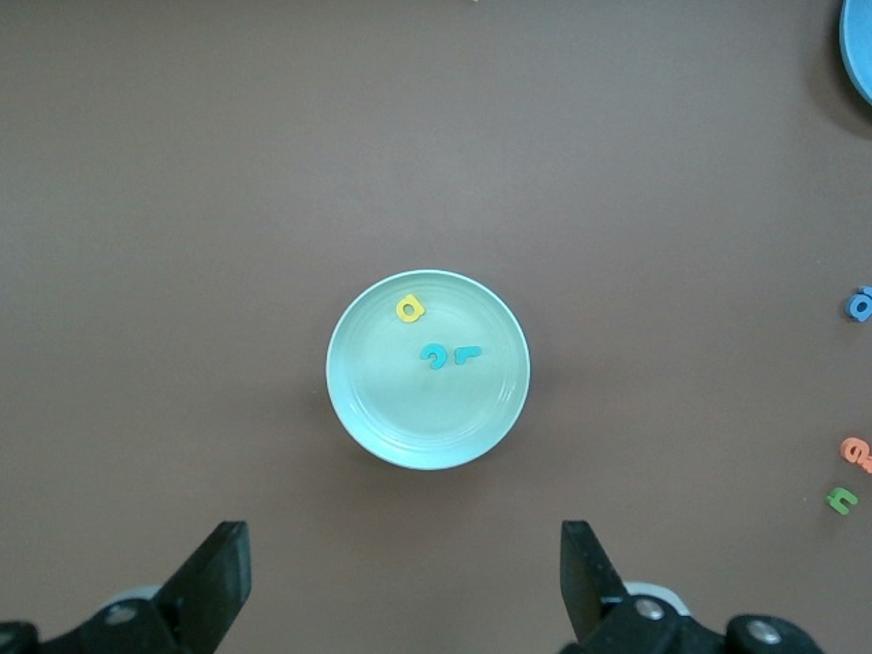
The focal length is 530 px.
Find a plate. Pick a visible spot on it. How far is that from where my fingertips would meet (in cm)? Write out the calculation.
Where the fingertips would meet: pixel (407, 532), depth: about 16.4 cm
Plate: pixel (428, 354), depth: about 52.9 cm
Ahead = object depth - fingertip depth = 52.9 - 16.4 = 36.5 cm
Right of the fingertips: about -0.1 cm
Down from the fingertips: about -4.0 cm
Total distance = sqrt(ahead^2 + right^2 + down^2) = sqrt(36.5^2 + (-0.1)^2 + (-4.0)^2) = 36.7 cm
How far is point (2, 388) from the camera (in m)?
0.534
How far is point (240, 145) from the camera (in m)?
0.509
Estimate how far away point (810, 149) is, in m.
0.517
